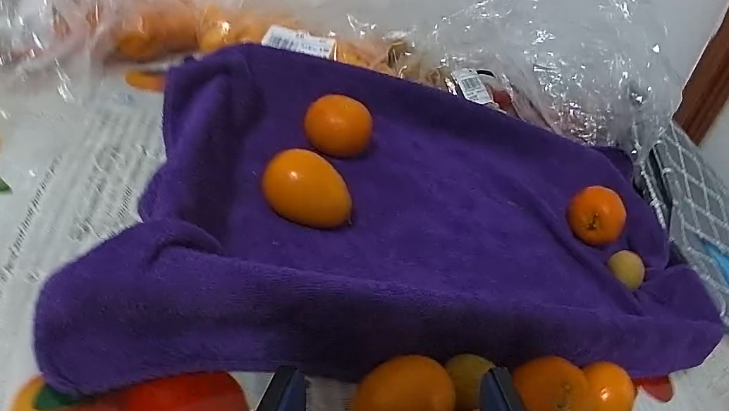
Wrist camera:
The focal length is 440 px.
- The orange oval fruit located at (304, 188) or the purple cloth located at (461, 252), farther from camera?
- The purple cloth is the farther one.
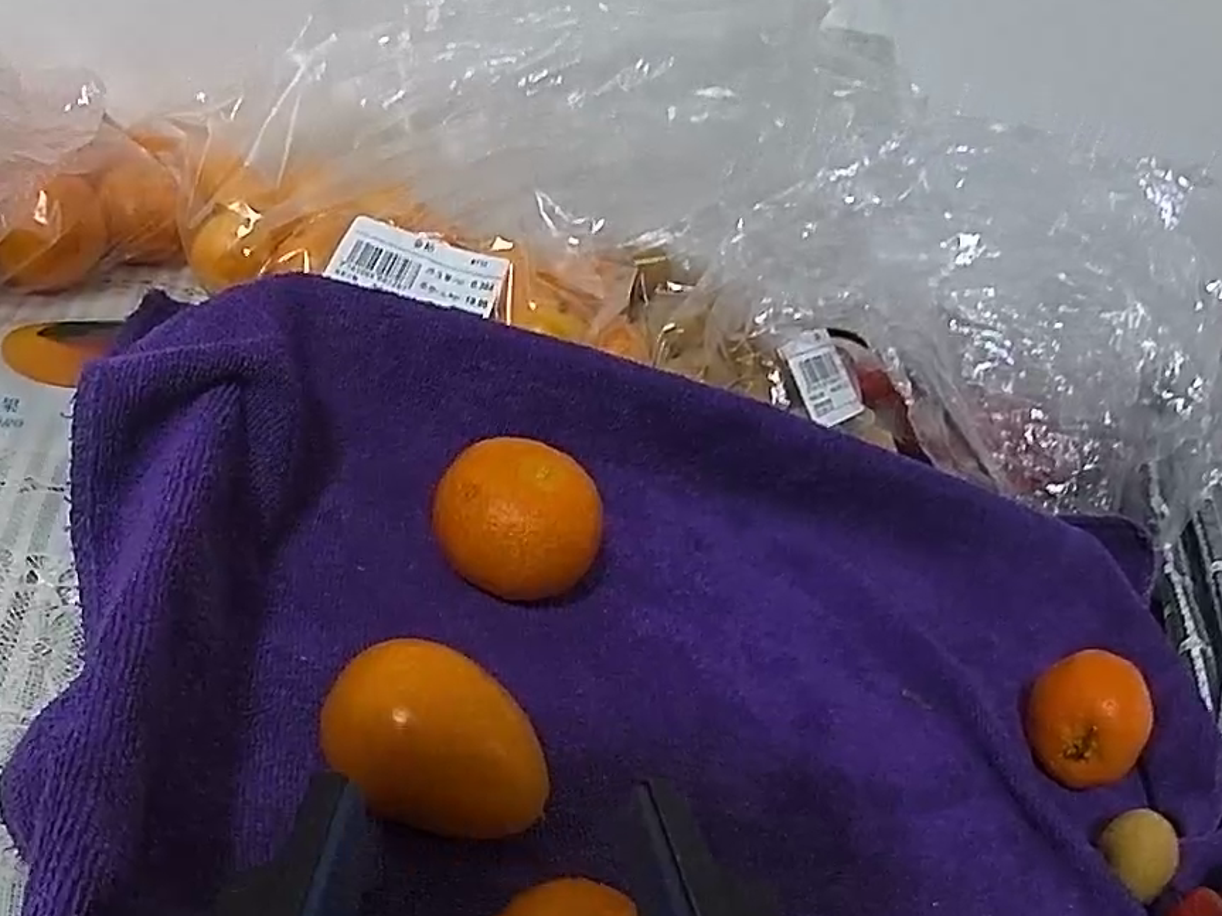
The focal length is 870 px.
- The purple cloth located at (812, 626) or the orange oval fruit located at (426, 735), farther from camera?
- The purple cloth is the farther one.
